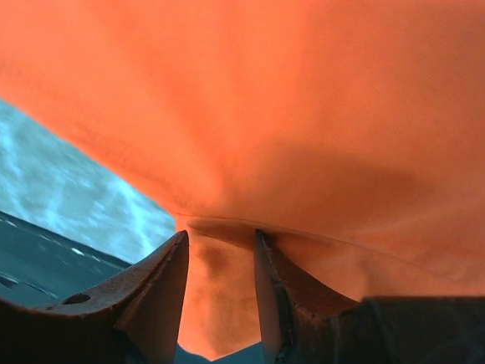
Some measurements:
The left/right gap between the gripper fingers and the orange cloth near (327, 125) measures 37 millimetres right.
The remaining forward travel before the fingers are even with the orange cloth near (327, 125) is 9 millimetres.
